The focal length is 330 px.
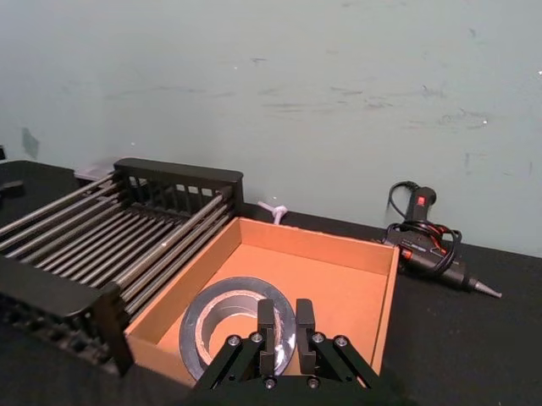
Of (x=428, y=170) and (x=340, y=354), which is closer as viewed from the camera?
(x=340, y=354)

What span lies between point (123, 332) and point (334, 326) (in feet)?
0.620

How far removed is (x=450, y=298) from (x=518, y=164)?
0.168 m

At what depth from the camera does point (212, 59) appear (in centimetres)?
47.2

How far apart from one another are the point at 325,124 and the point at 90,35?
43.2cm

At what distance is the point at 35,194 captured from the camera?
64.0 centimetres

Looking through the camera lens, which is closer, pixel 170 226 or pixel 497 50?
pixel 497 50

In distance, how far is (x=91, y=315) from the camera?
0.247m

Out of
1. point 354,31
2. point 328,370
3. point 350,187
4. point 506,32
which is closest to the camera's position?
point 328,370

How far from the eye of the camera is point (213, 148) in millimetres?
545

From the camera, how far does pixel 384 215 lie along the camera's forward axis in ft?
1.523

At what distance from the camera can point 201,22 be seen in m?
0.454

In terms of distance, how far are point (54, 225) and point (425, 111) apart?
0.476 meters

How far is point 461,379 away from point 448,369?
0.43 inches

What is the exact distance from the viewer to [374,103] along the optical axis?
402 mm

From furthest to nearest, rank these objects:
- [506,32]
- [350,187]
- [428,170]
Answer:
[350,187] → [428,170] → [506,32]

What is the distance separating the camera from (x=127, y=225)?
488mm

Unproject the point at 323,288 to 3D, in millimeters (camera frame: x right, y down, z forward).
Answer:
(56, 89, 368)

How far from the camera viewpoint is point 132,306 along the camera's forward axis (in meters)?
0.290

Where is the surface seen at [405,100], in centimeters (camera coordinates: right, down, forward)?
(15.4, -12.6, 38.6)

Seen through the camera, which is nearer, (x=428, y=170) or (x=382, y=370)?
(x=382, y=370)

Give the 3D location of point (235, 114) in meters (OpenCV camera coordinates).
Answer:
(-0.055, -0.139, 0.497)

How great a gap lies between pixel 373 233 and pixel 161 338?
0.298 m
